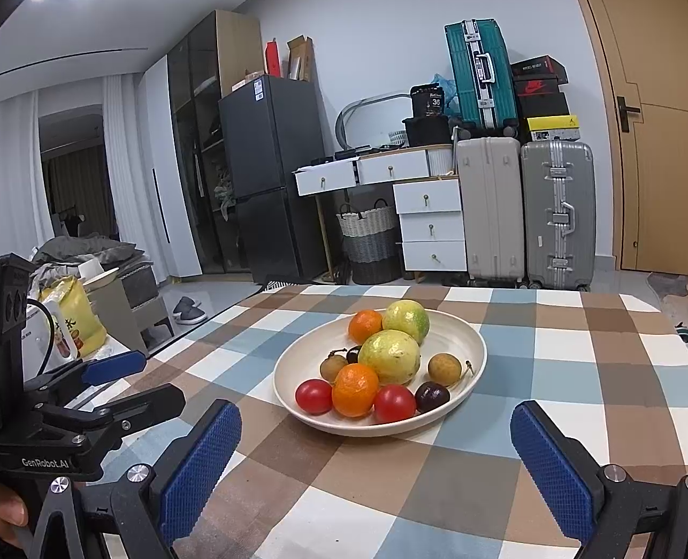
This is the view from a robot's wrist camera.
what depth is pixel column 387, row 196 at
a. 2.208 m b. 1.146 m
a. 2.208 m
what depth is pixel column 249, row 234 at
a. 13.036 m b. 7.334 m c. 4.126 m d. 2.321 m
d. 2.321 m
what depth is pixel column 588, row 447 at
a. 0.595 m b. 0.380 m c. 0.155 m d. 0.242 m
c. 0.155 m
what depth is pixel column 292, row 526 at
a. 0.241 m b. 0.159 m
b. 0.159 m
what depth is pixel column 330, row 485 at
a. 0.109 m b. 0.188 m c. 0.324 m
b. 0.188 m
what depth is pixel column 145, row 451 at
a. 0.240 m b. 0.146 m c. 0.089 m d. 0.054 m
a. 0.240 m
